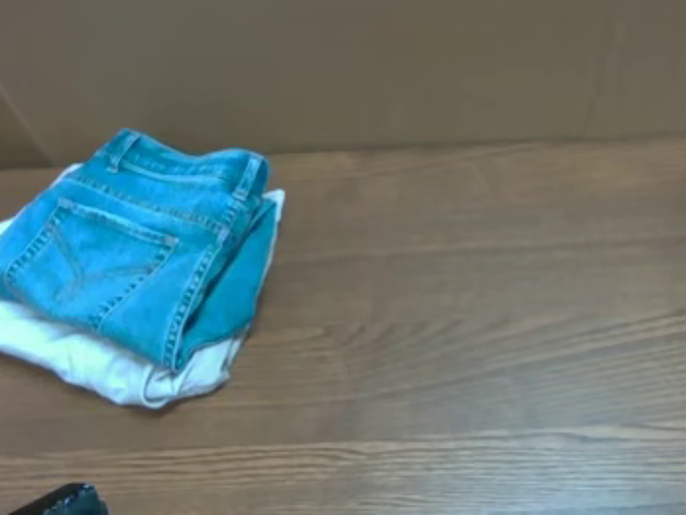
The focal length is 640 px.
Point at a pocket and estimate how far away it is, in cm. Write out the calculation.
Location: (93, 254)
Edges: (47, 314), (122, 218)
Span in pixels = √((122 - 47)² + (314 - 218)²) = 122 px
Actual span ≈ 11.5 cm
Depth = focal length × actual span / span in pixels = 640 × 11.5 / 122 = 60.3 cm
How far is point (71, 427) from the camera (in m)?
0.584
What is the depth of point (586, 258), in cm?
68.2
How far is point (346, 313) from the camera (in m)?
0.649
